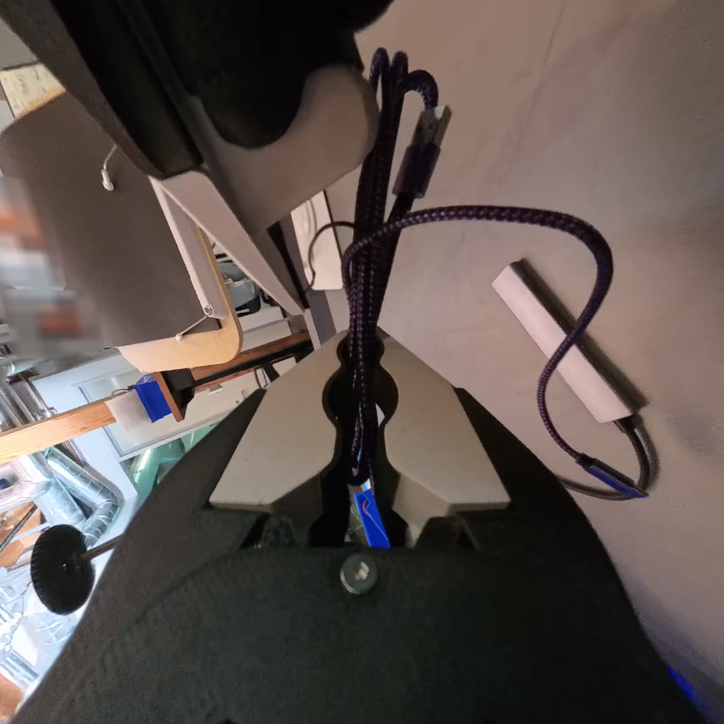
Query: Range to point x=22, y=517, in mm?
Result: 2919
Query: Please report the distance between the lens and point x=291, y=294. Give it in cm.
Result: 12
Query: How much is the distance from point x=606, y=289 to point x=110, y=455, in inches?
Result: 181
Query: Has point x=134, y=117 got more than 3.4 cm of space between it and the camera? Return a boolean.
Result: true
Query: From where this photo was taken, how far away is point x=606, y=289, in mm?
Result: 107
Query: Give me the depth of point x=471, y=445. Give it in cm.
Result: 8
